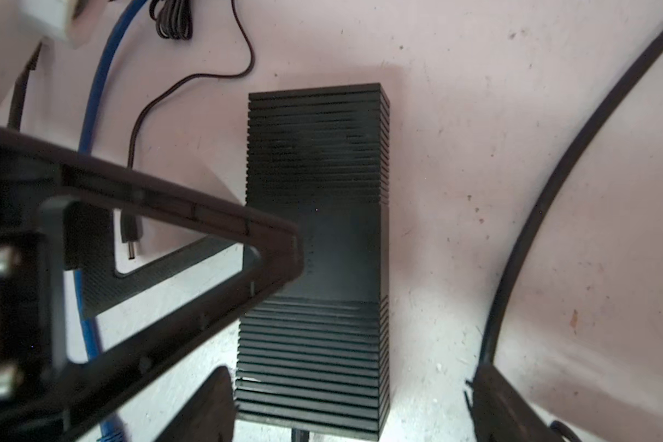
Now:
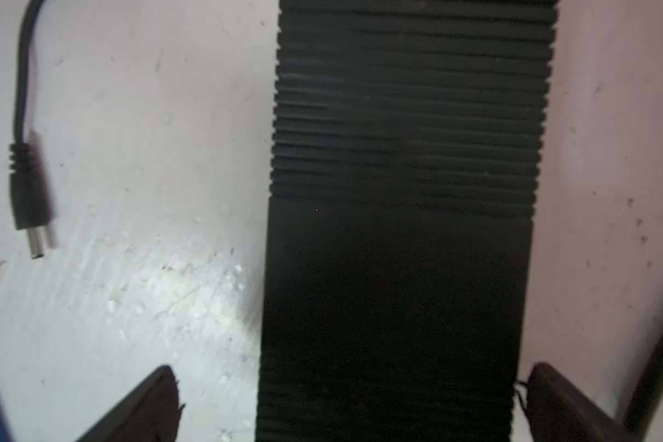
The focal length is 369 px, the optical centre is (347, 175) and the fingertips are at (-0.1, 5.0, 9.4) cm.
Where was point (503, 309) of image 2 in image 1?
[369, 250]
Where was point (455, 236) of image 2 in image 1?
[340, 216]
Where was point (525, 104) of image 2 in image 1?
[372, 142]
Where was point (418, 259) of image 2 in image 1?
[320, 230]
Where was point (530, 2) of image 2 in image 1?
[368, 91]
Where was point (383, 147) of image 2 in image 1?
[298, 170]
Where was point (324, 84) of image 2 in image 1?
[269, 143]
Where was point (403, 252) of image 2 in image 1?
[312, 226]
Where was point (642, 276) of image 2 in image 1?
[484, 245]
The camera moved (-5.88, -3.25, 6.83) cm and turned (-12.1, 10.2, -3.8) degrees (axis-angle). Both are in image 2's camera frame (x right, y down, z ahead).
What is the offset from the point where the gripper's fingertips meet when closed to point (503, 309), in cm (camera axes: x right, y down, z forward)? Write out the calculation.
Same point in image 1: (369, 250)
Lens distortion: small
Corrected for the turn = (369, 250) rotated by (12.1, -10.2, 3.8) degrees = (301, 170)
Parallax in x = 301 - 503 = -202 px
Pixels from centre = 301 - 347 = -46 px
Depth = (focal length · move right - pixels from centre · move ahead) / parallax = (369 · (-5.88) - (-46) · 6.83) / (-202) = (-2169.72 - (-314.18)) / (-202) = -1855.54 / (-202) = 9.2 cm
Right of the camera = (x - centre x) · depth / focal length = (503 - 347) · 9.2 / 369 = 3.9 cm
Down from the camera = (y - centre y) · depth / focal length = (309 - 175) · 9.2 / 369 = 3.3 cm
Offset = (right, down, depth) - fingertips = (3.9, 3.3, 9.2) - (-0.1, 5.0, 9.4) = (4.0, -1.7, -0.2) cm
Between the fingers? maybe
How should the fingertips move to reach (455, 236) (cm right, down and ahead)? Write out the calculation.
Same point in image 1: (340, 216)
Lens distortion: small
Corrected for the turn = (340, 216) rotated by (12.1, -10.2, 3.8) degrees = (273, 135)
Parallax in x = 273 - 455 = -182 px
Pixels from centre = 273 - 347 = -74 px
Depth = (focal length · move right - pixels from centre · move ahead) / parallax = (369 · (-5.88) - (-74) · 6.83) / (-182) = (-2169.72 - (-505.42)) / (-182) = -1664.3 / (-182) = 9.1 cm
Right of the camera = (x - centre x) · depth / focal length = (455 - 347) · 9.1 / 369 = 2.7 cm
Down from the camera = (y - centre y) · depth / focal length = (236 - 175) · 9.1 / 369 = 1.5 cm
Offset = (right, down, depth) - fingertips = (2.7, 1.5, 9.1) - (-0.1, 5.0, 9.4) = (2.8, -3.5, -0.3) cm
Between the fingers? no
